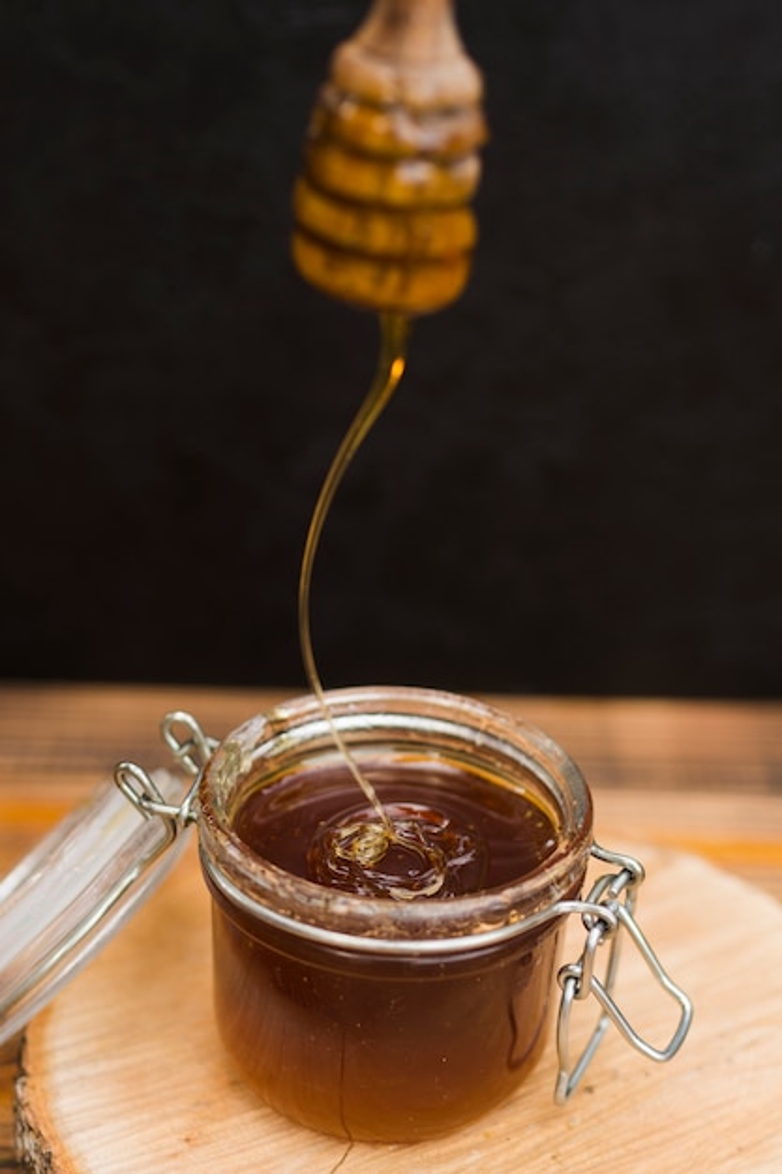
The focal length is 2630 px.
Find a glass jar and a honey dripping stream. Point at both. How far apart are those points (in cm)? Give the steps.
Glass jar: pixel (387, 959), depth ≈ 50.6 cm
Honey dripping stream: pixel (377, 820), depth ≈ 55.1 cm
Gap across the image ≈ 2.3 cm
Depth gap = 55.1 - 50.6 = 4.5 cm
Straight-line distance = sqrt(gap across the image^2 + depth gap^2) = sqrt(2.3^2 + 4.5^2) = 5.1 cm
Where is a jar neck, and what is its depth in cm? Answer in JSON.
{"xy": [394, 737], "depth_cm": 58.2}
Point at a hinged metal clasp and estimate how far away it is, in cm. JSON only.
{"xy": [587, 981], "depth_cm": 52.8}
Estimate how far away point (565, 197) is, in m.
0.71
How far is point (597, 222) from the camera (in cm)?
71.0
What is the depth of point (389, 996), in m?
0.51
